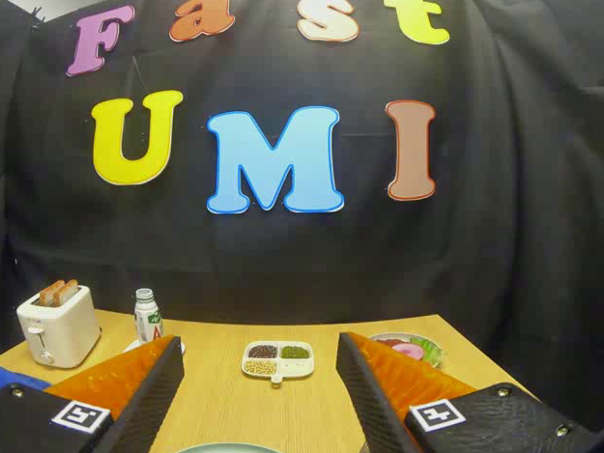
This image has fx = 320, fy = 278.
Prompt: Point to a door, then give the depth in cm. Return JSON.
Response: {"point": null, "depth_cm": null}

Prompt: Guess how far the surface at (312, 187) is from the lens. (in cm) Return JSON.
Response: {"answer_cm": 80.8}

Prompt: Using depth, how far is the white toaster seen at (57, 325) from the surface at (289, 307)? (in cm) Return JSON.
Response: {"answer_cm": 60.3}

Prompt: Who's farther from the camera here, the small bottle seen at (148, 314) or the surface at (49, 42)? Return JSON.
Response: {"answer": "surface at (49, 42)"}

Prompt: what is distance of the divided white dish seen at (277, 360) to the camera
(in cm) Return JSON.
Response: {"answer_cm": 65.3}

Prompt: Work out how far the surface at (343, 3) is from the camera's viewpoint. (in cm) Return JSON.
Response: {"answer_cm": 73.8}

